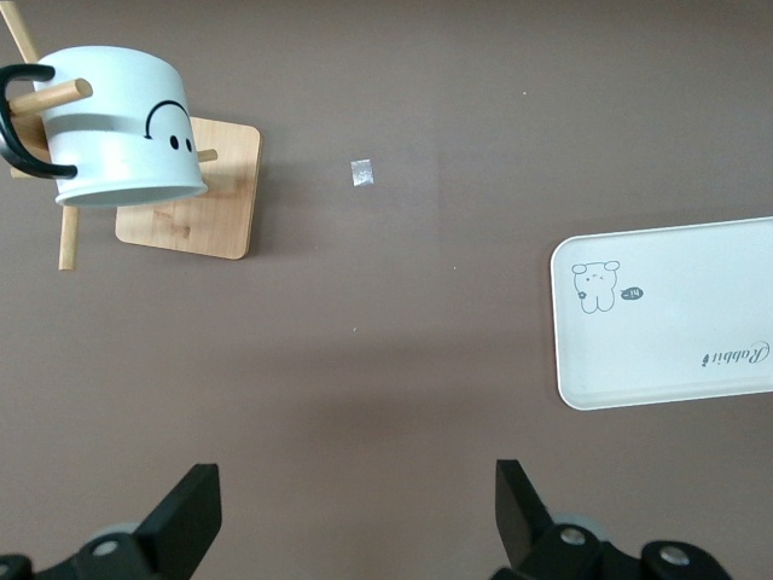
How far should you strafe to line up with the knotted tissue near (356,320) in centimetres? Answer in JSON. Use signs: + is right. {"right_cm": null}
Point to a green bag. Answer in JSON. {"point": null}
